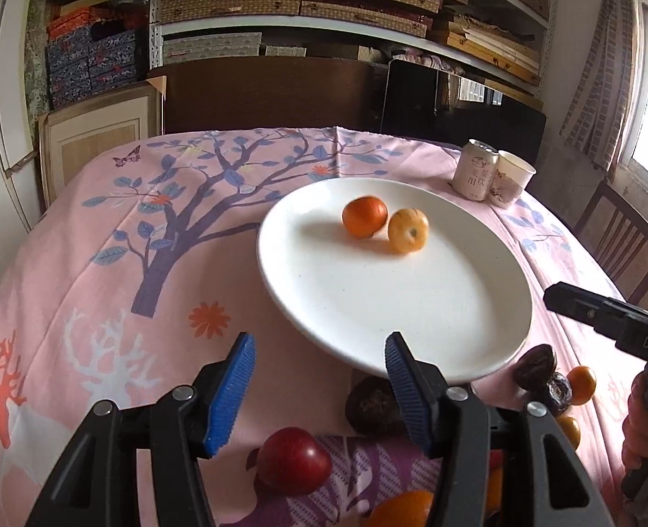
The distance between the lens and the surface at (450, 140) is 43.0 inches.
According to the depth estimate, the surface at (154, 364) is 6.5 inches from the camera.
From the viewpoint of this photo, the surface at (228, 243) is 10.4 inches away.
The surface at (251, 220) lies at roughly 11.5 inches from the camera.
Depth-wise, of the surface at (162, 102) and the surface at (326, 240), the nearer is the surface at (326, 240).
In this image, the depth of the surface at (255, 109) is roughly 38.1 inches.
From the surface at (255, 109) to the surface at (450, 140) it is 32.9 inches.
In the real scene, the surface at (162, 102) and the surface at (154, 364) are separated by 41.4 inches, point to point.
